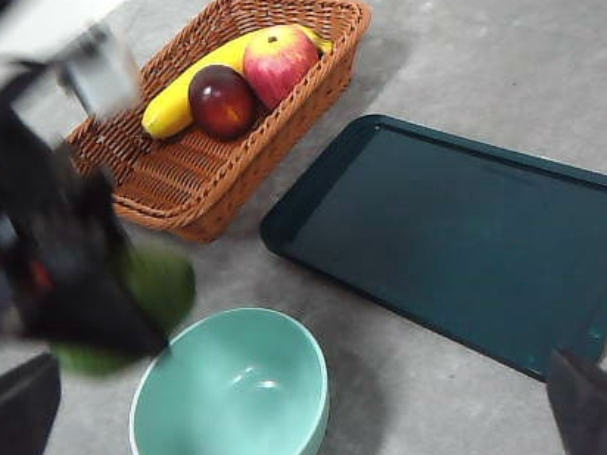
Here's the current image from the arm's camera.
Question: The dark green tray at pixel (513, 252): nearer than 35 inches to the end effector's fingertips?
Answer: yep

